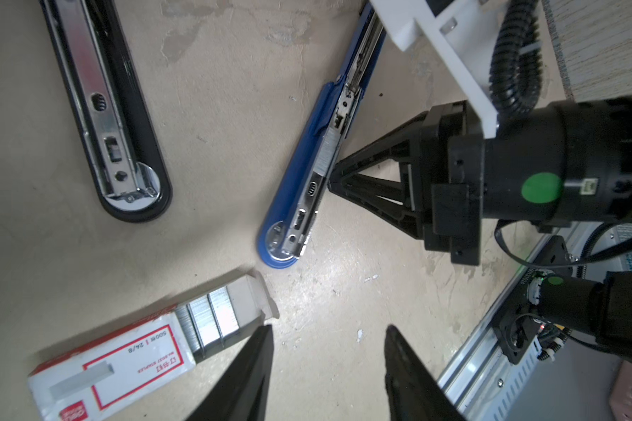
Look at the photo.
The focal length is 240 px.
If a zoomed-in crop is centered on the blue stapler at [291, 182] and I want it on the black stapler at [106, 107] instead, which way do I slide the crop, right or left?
Left
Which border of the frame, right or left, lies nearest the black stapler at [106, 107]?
Left
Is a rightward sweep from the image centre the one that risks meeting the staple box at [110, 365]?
No
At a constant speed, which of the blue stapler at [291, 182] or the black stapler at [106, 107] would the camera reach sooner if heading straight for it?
The black stapler
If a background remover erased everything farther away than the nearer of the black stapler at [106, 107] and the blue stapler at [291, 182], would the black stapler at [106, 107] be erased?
No
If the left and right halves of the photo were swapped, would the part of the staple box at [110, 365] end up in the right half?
Yes
